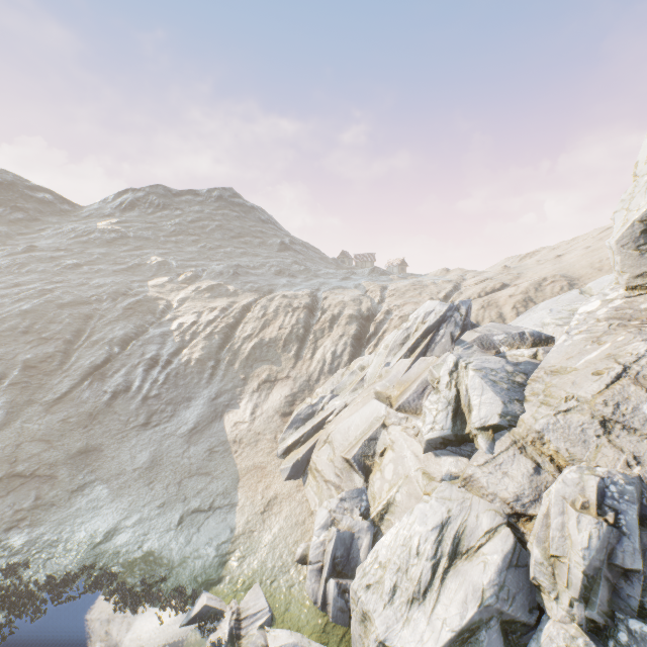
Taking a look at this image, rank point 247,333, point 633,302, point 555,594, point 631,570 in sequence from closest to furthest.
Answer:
point 631,570 < point 555,594 < point 633,302 < point 247,333

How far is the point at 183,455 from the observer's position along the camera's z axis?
23938 millimetres

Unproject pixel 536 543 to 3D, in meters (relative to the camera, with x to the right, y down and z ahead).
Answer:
(6.47, 6.68, 9.83)

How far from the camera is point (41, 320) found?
38.3m

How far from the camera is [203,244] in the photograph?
262 ft

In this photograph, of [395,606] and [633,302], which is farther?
[633,302]

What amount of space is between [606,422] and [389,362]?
1383 cm

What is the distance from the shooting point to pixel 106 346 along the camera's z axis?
35.1 m

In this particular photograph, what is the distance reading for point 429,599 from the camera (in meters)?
10.3

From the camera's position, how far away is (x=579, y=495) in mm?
9461

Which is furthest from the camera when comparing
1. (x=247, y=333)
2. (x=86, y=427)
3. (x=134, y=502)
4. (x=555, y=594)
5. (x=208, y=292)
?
(x=208, y=292)

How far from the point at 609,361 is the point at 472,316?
66.0 feet

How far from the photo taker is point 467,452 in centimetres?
1455

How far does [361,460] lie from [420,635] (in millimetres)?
8784

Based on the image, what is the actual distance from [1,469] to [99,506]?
804 cm

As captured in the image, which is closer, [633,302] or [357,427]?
[633,302]

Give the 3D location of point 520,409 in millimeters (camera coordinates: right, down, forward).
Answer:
(8357, 3674, 13750)

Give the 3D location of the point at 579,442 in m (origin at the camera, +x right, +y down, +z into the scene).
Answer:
(9.06, 4.20, 11.44)

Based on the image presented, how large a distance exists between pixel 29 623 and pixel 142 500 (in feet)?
22.7

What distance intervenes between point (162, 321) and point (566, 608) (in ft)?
139

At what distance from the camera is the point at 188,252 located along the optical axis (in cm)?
7469

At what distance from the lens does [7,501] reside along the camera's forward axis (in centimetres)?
1961
